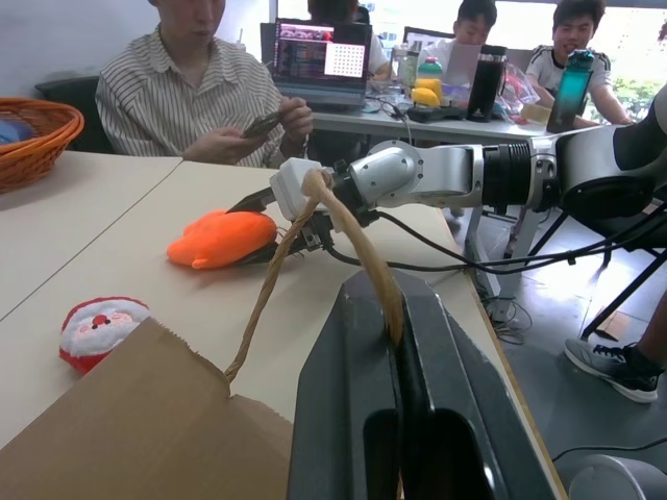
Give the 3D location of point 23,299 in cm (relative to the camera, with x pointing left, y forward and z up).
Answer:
(30.0, 38.6, -4.5)

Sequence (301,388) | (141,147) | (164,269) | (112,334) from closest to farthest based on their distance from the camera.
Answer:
(301,388) → (112,334) → (164,269) → (141,147)

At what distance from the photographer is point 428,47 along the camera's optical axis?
4.244ft

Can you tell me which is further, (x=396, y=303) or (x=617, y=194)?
(x=617, y=194)

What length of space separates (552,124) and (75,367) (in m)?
1.11

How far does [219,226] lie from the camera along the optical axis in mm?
430

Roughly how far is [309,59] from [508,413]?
130.2 centimetres

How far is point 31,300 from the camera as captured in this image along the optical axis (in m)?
0.39

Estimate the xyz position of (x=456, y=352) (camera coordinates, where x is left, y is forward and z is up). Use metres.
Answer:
(-0.019, 0.066, -0.016)

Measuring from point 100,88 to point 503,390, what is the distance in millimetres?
1044

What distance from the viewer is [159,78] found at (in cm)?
88.5

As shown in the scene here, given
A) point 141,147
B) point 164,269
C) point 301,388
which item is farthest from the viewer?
point 141,147

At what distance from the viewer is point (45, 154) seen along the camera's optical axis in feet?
1.94

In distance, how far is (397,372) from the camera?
67mm

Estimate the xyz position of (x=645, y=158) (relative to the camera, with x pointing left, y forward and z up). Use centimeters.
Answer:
(-24.9, 32.9, 7.6)

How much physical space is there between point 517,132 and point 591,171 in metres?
0.80

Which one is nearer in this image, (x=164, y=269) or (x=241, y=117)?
(x=164, y=269)

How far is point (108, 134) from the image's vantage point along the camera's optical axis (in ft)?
2.91

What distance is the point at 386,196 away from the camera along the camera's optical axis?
0.41m

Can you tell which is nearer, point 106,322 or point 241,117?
point 106,322

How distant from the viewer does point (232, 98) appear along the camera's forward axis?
3.082ft

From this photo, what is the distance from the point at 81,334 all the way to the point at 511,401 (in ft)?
1.11

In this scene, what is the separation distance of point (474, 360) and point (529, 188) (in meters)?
0.38
